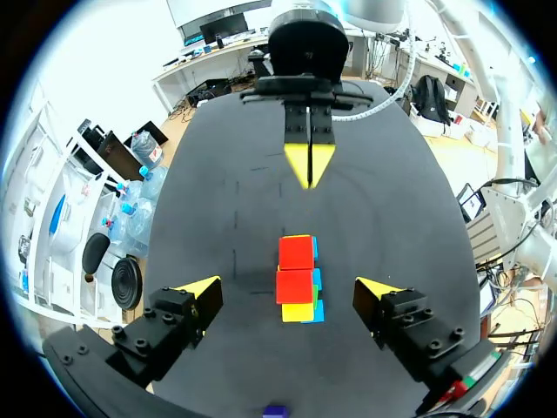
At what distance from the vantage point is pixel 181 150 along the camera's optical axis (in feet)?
1.43

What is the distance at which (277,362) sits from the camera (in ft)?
0.67

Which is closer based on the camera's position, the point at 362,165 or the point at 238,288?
the point at 238,288

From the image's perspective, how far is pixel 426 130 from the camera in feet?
4.22

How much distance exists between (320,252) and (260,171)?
19.5 cm

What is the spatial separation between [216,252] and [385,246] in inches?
11.12

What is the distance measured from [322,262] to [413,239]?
0.17 m

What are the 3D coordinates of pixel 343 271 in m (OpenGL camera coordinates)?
(0.085, -0.087, -0.256)

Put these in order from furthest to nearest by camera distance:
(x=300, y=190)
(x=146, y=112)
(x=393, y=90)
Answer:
(x=146, y=112) > (x=393, y=90) > (x=300, y=190)

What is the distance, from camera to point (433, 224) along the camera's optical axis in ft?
0.86

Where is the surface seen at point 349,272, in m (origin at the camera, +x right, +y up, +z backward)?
(0.094, -0.089, -0.254)

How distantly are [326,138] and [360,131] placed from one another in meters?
0.30

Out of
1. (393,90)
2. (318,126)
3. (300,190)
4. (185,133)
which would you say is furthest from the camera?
(393,90)

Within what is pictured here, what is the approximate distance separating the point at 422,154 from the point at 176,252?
58.2cm

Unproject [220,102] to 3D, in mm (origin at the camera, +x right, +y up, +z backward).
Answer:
(-234, 391, -532)

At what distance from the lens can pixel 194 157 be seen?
1.352 ft

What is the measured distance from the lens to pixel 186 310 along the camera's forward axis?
62 mm

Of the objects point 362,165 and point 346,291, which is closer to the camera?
point 346,291

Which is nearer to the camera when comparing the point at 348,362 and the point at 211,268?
the point at 348,362

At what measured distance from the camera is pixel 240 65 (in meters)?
2.13

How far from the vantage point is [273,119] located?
43.3 centimetres

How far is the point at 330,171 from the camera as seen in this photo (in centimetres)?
33.9

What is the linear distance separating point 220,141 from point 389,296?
18.51 inches
